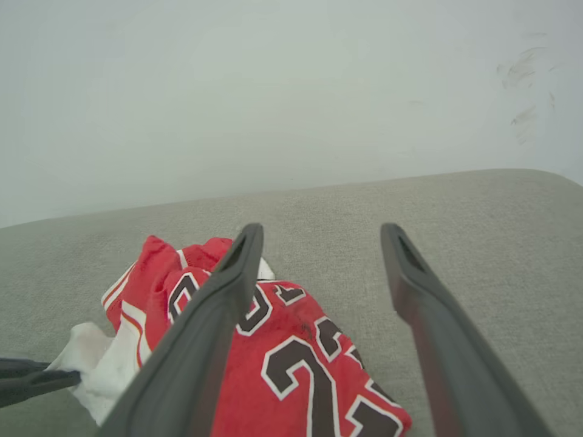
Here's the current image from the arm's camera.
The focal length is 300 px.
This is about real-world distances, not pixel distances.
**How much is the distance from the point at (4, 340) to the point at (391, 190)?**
Somewhere around 18.8 inches.

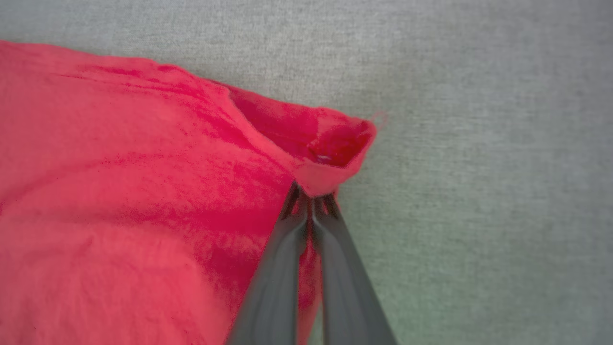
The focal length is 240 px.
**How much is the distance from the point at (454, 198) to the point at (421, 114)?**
Somewhere around 1.8 inches.

